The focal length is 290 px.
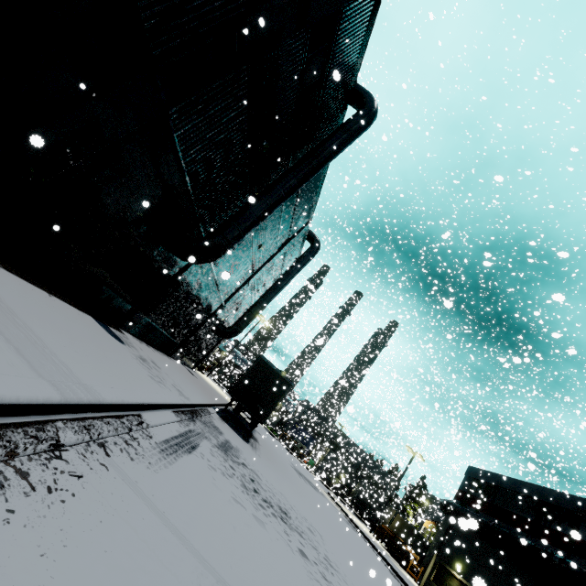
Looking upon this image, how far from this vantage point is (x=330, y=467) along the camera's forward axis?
55062mm

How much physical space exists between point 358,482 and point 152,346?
48.9 meters

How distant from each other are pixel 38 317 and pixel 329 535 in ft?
43.0

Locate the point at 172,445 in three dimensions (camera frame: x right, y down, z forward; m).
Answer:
(-2.48, 3.14, 6.03)

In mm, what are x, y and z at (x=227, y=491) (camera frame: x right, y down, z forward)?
(-1413, 4279, 6324)

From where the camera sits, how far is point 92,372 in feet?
16.1

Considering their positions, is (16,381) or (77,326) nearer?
(16,381)

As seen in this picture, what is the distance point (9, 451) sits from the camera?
2.41m

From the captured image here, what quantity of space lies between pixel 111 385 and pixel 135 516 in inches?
103

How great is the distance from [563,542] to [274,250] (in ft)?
87.2

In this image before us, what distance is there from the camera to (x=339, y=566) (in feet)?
28.7

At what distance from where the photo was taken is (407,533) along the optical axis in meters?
36.1

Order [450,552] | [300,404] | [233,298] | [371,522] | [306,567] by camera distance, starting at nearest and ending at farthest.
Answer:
[306,567], [233,298], [450,552], [371,522], [300,404]

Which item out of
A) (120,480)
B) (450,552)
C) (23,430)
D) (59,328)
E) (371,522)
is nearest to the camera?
(23,430)

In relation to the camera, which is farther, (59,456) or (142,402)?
(142,402)

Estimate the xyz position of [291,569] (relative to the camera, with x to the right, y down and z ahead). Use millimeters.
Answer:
(-26, 5164, 5480)

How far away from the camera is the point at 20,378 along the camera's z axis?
9.67 feet

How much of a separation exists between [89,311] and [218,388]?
2777cm

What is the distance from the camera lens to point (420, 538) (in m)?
36.0

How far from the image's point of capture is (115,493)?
126 inches

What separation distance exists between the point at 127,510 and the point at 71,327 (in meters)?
4.65

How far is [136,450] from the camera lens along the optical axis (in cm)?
451
